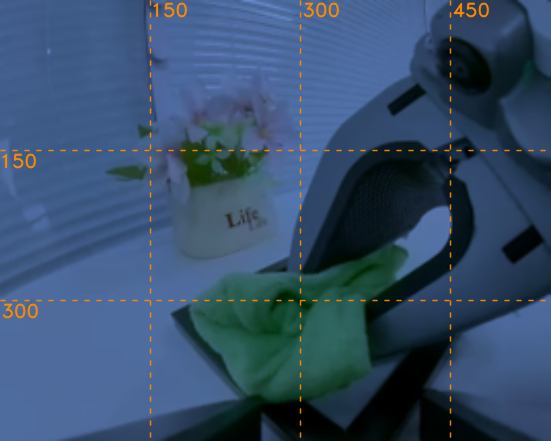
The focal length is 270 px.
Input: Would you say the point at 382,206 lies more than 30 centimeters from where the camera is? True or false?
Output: false
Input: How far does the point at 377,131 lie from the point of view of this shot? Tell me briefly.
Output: Looks like 11.3 centimeters.
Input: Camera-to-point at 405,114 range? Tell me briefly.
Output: Somewhere near 10.7 centimeters.
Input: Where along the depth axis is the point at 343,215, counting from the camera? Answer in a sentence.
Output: Its depth is about 12.1 centimeters.
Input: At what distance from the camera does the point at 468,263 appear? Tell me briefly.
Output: Roughly 8.3 centimeters from the viewpoint.
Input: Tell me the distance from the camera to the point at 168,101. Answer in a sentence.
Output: It's about 43.3 centimeters away.
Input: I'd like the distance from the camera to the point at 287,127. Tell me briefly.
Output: Somewhere near 26.0 centimeters.
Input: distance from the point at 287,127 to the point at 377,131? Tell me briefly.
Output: 15.8 centimeters or so.
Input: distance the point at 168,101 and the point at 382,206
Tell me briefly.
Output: roughly 42.7 centimeters
